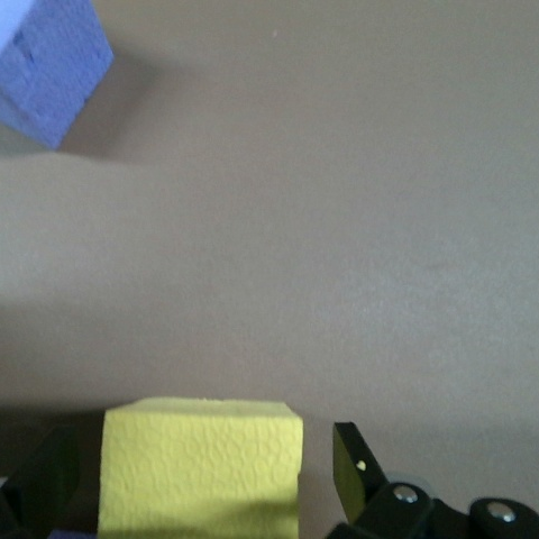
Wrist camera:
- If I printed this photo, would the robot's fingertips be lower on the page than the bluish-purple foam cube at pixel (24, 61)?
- yes
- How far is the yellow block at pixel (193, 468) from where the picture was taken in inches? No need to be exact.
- 5 in
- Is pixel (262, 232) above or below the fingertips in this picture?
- above
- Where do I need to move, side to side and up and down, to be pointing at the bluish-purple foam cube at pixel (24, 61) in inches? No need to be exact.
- 3 in to the left; 6 in up
